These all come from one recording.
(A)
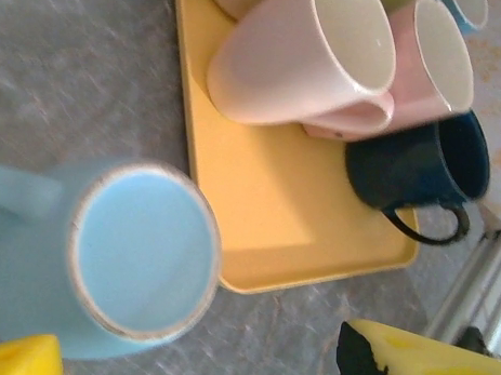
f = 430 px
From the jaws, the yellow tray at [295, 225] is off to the right as seen in the photo.
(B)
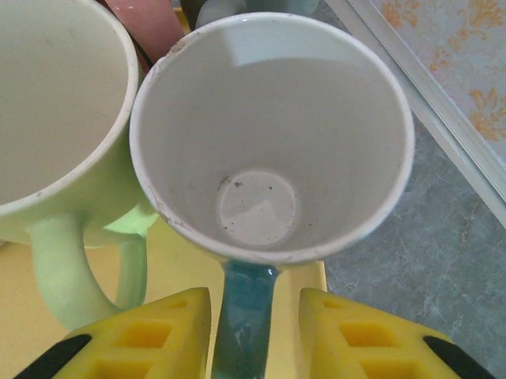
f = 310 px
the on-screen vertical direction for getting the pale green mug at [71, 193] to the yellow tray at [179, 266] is down
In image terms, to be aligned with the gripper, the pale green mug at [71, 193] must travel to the right.
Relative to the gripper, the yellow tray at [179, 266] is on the left.
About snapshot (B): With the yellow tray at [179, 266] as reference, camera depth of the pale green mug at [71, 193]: closer.
